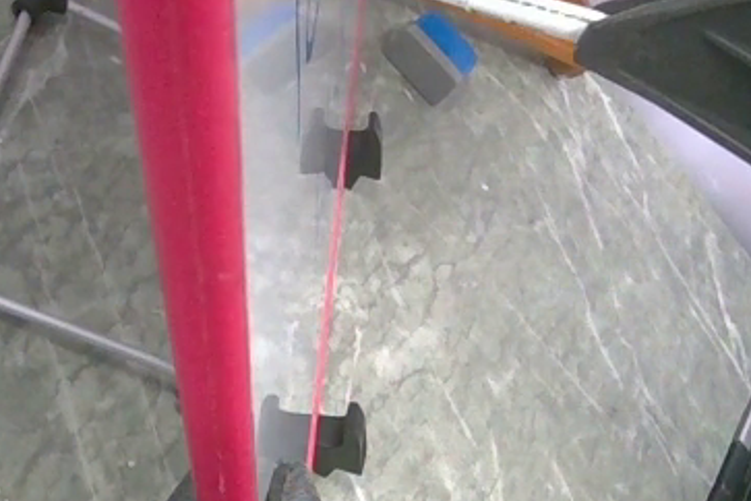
- What distance separates the blue-and-grey eraser at <429, 50> from the camera? Round it.
- Depth: 49cm.
- How wide should I open the fingers to get around the blue-and-grey eraser at <429, 50>? Round it.
- My estimate is 4cm.
- How far from the camera would you say the marker at <501, 3> is? Round it.
- The marker at <501, 3> sits about 27cm away.
